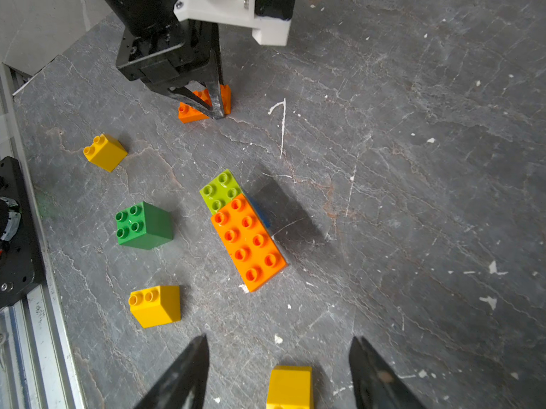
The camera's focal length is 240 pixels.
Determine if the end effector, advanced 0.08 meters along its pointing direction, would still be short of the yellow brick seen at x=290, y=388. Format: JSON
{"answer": false}

